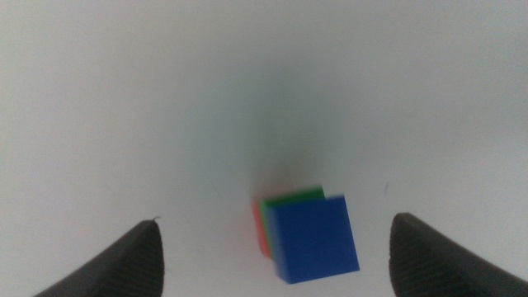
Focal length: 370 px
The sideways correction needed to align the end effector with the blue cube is 0.028 meters to the right.
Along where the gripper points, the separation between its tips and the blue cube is 0.106 meters.
